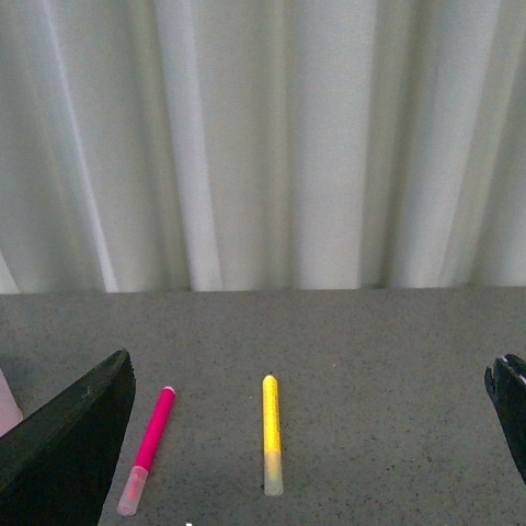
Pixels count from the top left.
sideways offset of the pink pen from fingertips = 12 centimeters to the left
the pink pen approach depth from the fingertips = 16 centimeters
